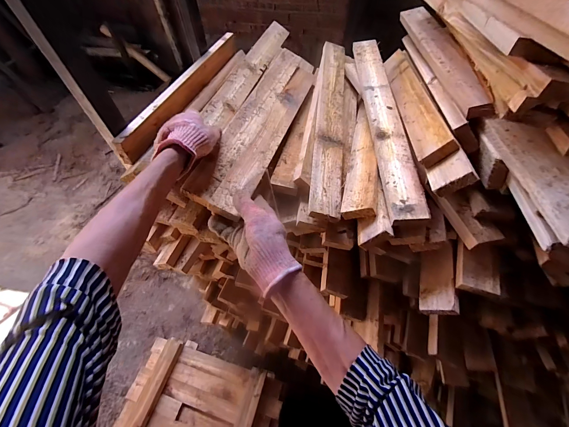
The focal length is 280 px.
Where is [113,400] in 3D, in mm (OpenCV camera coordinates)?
(-741, 810, 1210)

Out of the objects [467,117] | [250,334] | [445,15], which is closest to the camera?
[467,117]

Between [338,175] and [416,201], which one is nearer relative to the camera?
[416,201]

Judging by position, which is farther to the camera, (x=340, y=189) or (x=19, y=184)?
(x=19, y=184)

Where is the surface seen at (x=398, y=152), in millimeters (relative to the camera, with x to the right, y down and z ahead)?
(191, -103, 467)

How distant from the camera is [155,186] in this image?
0.340 m

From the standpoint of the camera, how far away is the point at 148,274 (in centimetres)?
152.1

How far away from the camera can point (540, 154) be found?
0.324 metres

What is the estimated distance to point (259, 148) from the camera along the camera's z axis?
1.667 feet

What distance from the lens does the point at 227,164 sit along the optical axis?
1.579 ft

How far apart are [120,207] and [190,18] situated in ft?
1.739

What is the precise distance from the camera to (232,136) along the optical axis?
1.697 ft

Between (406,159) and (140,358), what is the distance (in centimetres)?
145.1

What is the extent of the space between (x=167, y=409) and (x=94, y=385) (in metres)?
0.902

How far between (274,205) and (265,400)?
73.4cm

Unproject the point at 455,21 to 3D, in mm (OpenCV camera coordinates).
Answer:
(276, -310, 451)

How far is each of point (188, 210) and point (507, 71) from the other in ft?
1.627

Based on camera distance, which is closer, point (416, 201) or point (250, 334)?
point (416, 201)

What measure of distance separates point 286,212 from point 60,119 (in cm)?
255.1

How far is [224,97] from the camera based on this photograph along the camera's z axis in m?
0.566

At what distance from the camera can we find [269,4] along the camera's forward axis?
7.614ft

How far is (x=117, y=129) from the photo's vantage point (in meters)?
0.497

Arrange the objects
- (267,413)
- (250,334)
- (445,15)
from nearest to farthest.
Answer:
(445,15)
(267,413)
(250,334)
